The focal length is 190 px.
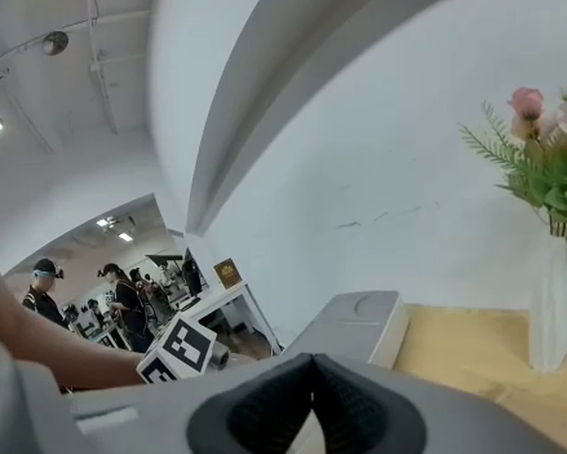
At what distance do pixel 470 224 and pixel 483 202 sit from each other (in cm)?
4.9

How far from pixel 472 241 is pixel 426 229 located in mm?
96

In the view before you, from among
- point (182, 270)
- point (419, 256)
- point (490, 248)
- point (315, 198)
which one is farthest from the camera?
point (182, 270)

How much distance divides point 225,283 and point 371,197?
5.026 feet

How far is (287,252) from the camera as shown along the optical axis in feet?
2.833

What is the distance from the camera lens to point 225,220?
143.9cm

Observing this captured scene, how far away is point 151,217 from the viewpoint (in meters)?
6.041

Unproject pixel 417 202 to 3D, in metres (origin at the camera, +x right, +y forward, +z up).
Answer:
(0.275, 0.349, 0.059)

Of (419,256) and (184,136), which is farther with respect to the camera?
(184,136)

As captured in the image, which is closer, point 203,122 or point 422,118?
point 422,118

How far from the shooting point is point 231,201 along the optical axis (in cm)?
120.1

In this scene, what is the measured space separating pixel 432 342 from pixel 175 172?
6.309ft

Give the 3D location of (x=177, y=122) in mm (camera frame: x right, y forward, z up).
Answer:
(-601, 1015, 596)

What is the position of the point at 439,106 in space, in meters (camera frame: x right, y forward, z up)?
(0.263, 0.259, 0.227)

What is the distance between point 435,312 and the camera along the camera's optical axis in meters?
0.345

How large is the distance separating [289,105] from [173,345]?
635mm

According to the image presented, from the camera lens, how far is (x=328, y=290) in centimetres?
71.0

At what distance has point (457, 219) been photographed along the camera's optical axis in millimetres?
288

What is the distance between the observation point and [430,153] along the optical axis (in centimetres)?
30.1

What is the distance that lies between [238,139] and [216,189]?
0.569 meters

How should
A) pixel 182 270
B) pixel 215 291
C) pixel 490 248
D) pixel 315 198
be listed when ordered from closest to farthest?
pixel 490 248 → pixel 315 198 → pixel 215 291 → pixel 182 270

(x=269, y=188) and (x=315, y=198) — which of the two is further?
(x=269, y=188)

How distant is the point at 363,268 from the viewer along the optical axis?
20.80 inches
